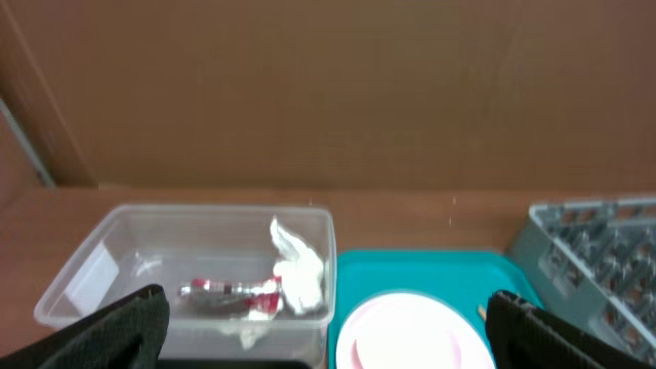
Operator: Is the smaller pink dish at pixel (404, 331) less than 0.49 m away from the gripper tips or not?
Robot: Yes
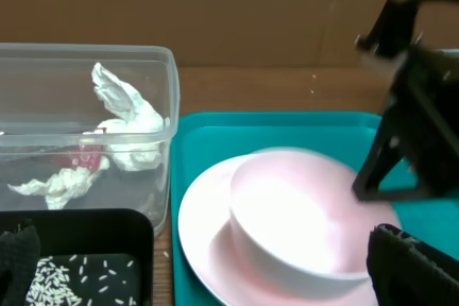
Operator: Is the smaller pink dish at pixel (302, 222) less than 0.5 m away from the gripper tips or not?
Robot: Yes
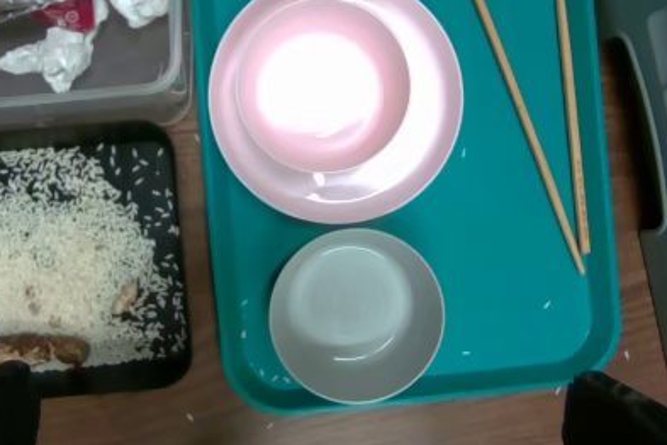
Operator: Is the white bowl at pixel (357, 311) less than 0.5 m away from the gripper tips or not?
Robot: Yes
